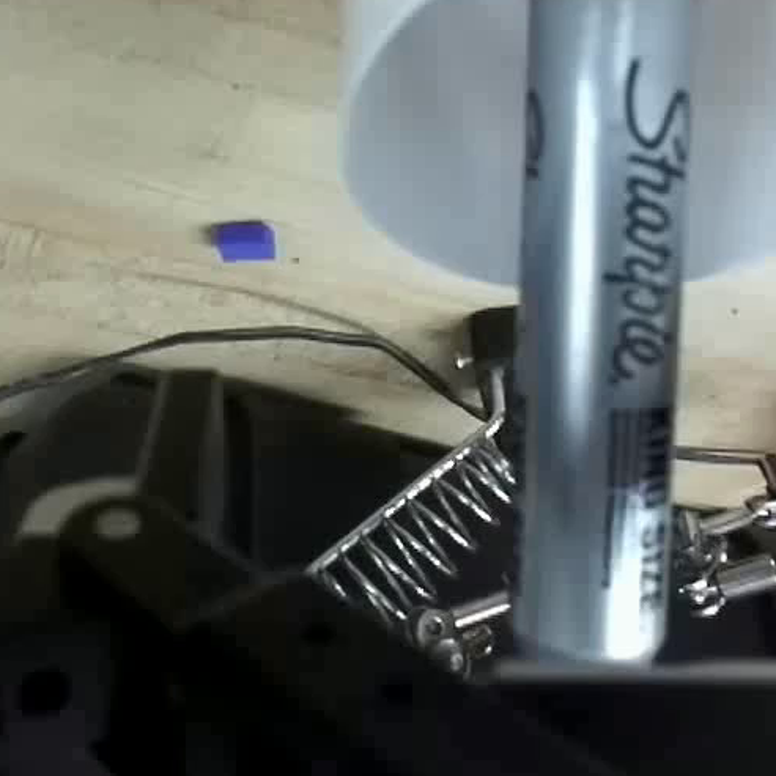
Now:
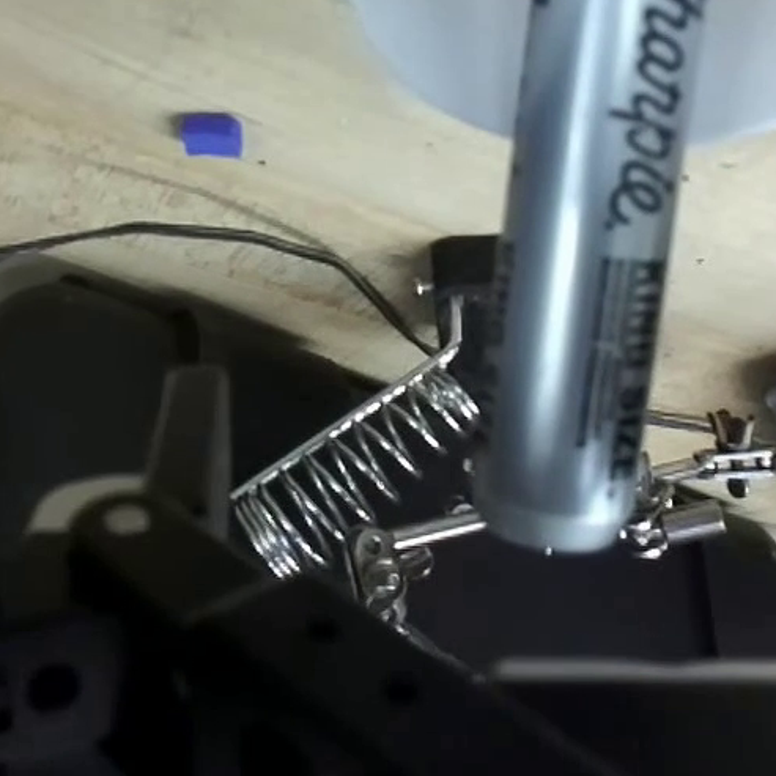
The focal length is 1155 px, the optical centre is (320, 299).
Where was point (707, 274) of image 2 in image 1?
[744, 322]
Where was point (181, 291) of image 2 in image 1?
[230, 379]
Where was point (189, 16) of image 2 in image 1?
[213, 140]
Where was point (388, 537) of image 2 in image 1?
[448, 617]
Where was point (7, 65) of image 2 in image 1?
[46, 197]
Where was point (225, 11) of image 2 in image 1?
[247, 133]
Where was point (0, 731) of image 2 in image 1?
on the gripper
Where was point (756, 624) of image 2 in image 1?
out of view
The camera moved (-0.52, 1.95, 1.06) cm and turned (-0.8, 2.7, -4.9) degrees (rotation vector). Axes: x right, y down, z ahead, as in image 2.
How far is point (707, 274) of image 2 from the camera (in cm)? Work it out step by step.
Match in image 1: (744, 322)
Lens distortion: small
With the camera's turn undone = (744, 322) rotated by (0.8, -2.7, 4.9) degrees = (680, 339)
Disparity in y = 339 - 274 = 65 px
Pixels from centre = 339 - 299 = 40 px
Depth = (focal length * move down - pixels from centre * move ahead) / disparity = (1155 * 1.95 - 40 * 1.06) / 65 = (2252.25 - 42.4) / 65 = 2209.85 / 65 = 34.0 cm
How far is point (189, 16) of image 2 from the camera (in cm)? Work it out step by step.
Match in image 1: (213, 140)
Lens distortion: small
With the camera's turn undone = (213, 140) rotated by (0.8, -2.7, 4.9) degrees = (172, 112)
Disparity in y = 112 - 16 = 96 px
Pixels from centre = 112 - 299 = -187 px
Depth = (focal length * move down - pixels from centre * move ahead) / disparity = (1155 * 1.95 - (-187) * 1.06) / 96 = (2252.25 - (-198.22)) / 96 = 2450.47 / 96 = 25.5 cm
